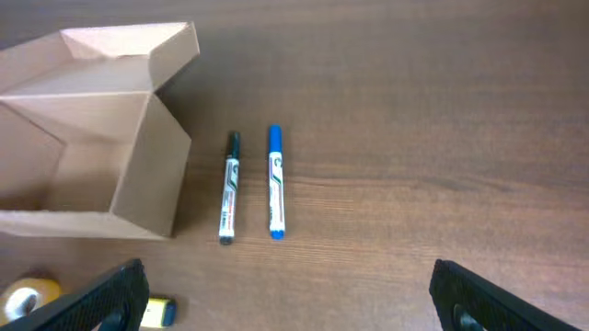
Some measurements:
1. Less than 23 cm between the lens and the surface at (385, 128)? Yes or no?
No
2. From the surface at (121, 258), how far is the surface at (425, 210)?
34.6 cm
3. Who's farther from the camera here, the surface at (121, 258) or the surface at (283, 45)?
The surface at (283, 45)
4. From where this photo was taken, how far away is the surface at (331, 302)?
29.6 cm
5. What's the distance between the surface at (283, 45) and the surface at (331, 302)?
35.4 cm
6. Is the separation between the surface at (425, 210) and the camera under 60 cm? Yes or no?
Yes
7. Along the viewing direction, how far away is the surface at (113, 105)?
33.1 cm
